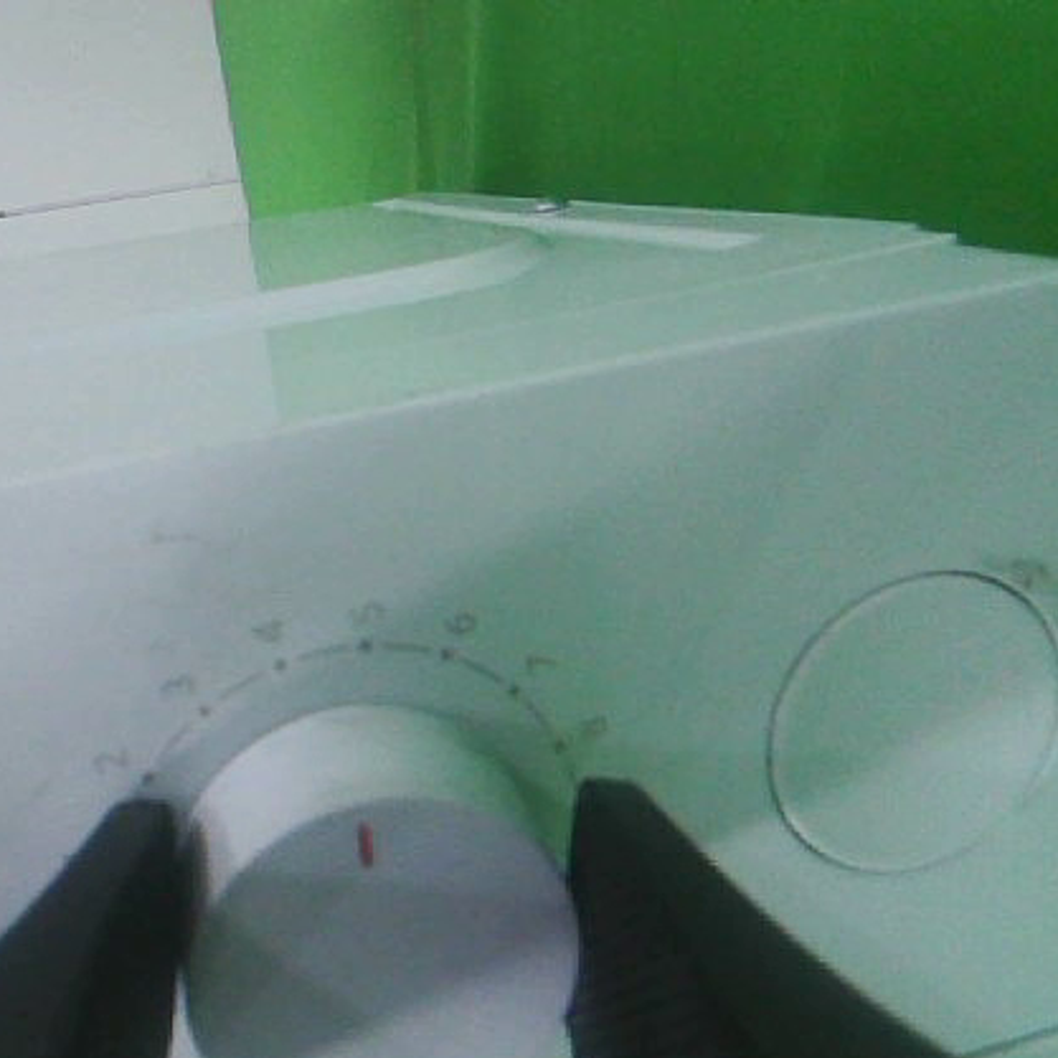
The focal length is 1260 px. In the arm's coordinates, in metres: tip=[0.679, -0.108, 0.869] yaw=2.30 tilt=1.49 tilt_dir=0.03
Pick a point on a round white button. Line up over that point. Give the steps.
Round white button: at (919, 716)
Where the gripper would land: (355, 891)
Error right in the image ≈ -0.012 m, after correcting for the viewing angle (in raw pixels, the point is right of the landing spot)
Error up in the image ≈ -0.007 m, after correcting for the viewing angle (in raw pixels, the point is above the landing spot)
Image right, in the arm's axes = (cos(yaw), sin(yaw)) = (cos(2.30), sin(2.30)) = (-0.666, 0.746)
Image up, in the arm's axes = (-sin(yaw), cos(yaw)) = (-0.746, -0.666)
Move = error right * image right + error up * image up = -0.012 * (-0.666, 0.746) + (-0.007) * (-0.746, -0.666) = (0.013, -0.004) m
Goal = tip + move = (0.679, -0.108) + (0.013, -0.004) = (0.692, -0.112) m
Distance to move = sqrt(0.013^2 + (-0.004)^2) = 0.014 m
Lined up before the move (within 0.02 m)? 0.014 < 0.02, so yes
